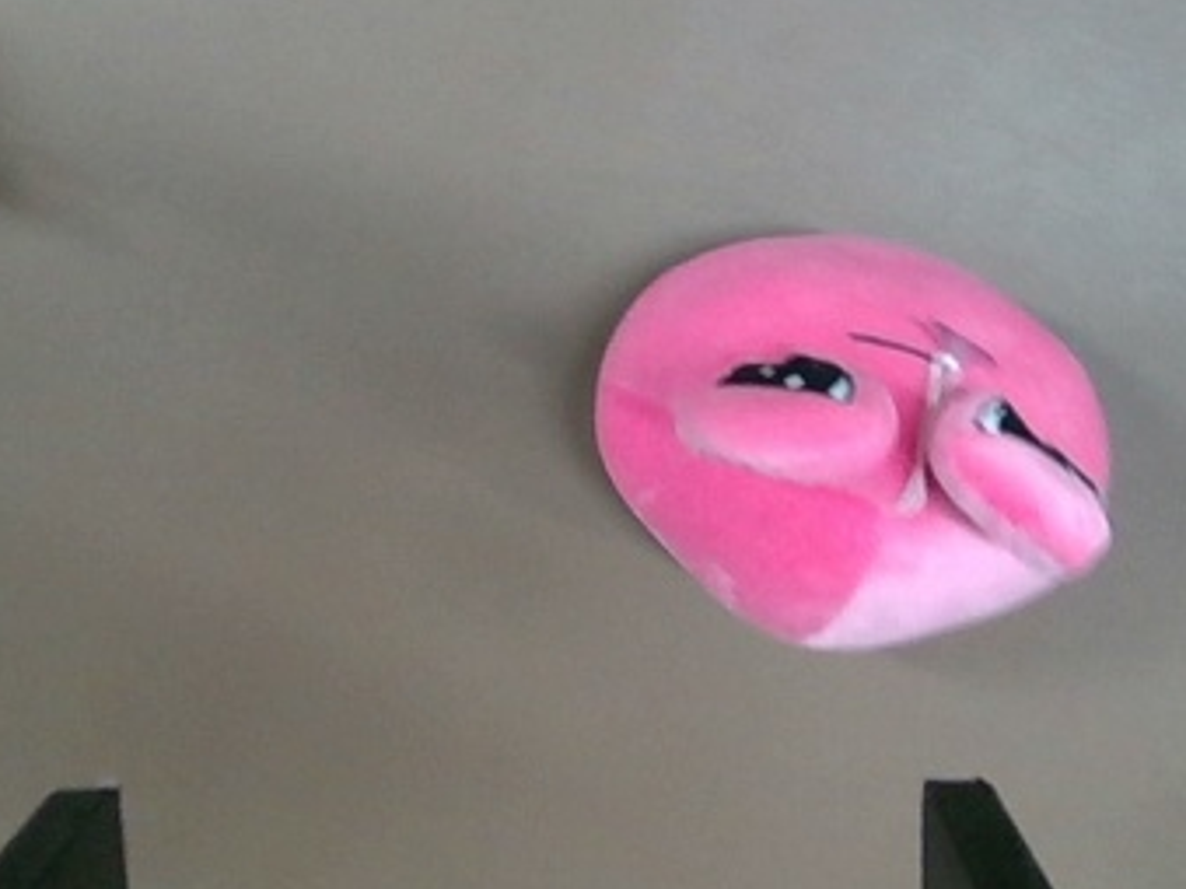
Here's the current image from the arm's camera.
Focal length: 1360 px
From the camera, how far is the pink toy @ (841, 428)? Roughly 37.6 cm.
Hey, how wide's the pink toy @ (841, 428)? Roughly 18.2 cm.
